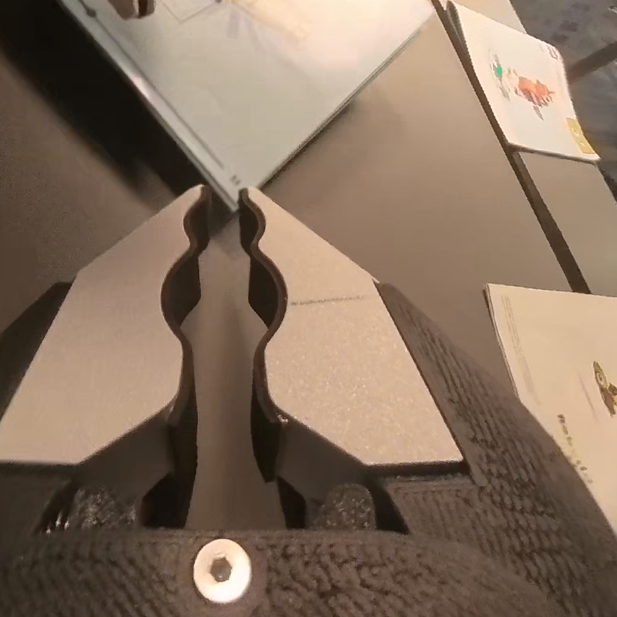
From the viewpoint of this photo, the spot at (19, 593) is 49 mm away.
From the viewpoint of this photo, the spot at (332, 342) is 86 mm away.
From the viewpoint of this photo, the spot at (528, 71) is 436 mm away.
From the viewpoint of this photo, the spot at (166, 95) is 150 mm away.
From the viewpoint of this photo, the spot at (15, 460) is 63 mm away.
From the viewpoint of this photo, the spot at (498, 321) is 280 mm away.
